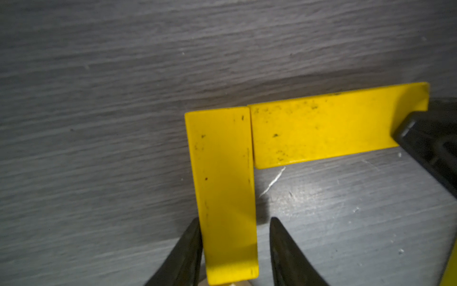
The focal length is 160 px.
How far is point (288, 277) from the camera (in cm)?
6.4
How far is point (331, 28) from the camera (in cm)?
8.0
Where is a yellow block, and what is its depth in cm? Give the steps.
Pixel: (219, 137)
Opposite edges: (196, 199), (254, 192)
Size in pixels = sqrt((254 - 196)^2 + (199 - 192)^2) = 58 px
Physical size ≈ 2.6 cm
Distance from the camera = focal length * physical size / size in pixels = 160 * 2.6 / 58 = 7.2 cm
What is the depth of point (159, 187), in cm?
8.6
